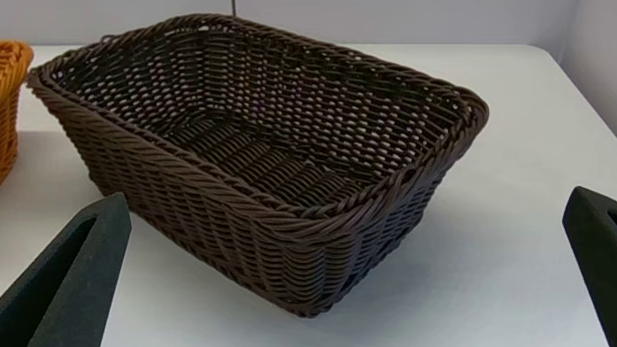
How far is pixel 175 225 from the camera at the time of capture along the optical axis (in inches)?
15.23

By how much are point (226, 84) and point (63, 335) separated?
46.7 centimetres

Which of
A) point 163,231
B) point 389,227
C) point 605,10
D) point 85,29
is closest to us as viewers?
point 389,227

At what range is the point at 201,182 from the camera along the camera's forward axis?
321 millimetres

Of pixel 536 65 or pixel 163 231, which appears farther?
pixel 536 65

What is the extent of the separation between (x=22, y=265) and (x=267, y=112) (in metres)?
0.237

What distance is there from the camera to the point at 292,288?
0.332 m

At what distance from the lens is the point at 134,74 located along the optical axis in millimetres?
497

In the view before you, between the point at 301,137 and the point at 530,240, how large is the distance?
20.3 centimetres

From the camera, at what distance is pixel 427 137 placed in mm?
418

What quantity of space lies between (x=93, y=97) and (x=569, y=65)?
0.550m

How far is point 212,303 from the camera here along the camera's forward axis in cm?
36.3

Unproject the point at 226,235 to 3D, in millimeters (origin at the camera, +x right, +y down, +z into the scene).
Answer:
(-50, 38, 343)

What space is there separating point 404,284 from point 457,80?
32.6 cm

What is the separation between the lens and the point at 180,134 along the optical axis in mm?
526

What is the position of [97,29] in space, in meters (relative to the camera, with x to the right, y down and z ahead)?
(-0.263, -0.178, 0.725)

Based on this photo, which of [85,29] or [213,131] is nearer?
[213,131]

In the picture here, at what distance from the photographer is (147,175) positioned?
0.367 m

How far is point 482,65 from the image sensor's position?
66.2 centimetres

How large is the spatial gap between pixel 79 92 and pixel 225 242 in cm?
19.9

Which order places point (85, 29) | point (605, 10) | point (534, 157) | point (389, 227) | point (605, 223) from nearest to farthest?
point (605, 223) → point (389, 227) → point (534, 157) → point (605, 10) → point (85, 29)

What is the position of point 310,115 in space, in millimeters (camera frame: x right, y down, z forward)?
(1, -47, 486)

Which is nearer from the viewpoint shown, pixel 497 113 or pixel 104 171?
pixel 104 171
